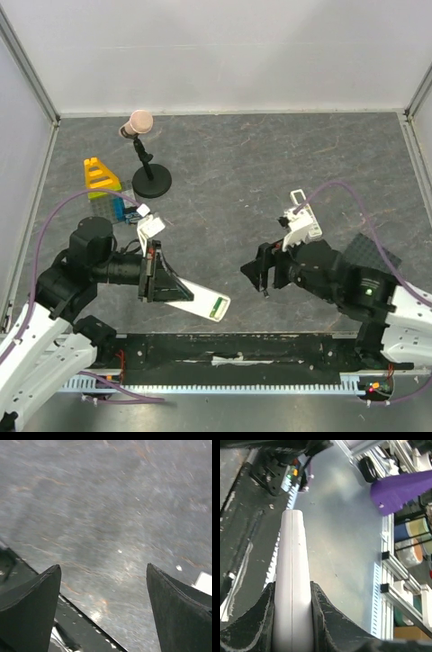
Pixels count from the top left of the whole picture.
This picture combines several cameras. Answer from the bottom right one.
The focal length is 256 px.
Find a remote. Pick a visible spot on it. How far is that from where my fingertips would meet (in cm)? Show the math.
Where the fingertips would meet: at (293, 585), depth ≈ 14.9 cm
Remote: at (291, 546), depth ≈ 14.6 cm
Forward = object depth − fingertip depth = 14.6 − 14.9 = -0.3 cm
Right of the fingertips ≈ -0.1 cm
Down from the fingertips ≈ -2.3 cm
Distance = √(forward² + right² + down²) = √((-0.3)² + (-0.1)² + (-2.3)²) = 2.3 cm
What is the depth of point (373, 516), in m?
0.835
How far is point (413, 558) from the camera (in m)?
2.680
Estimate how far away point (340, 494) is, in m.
0.706
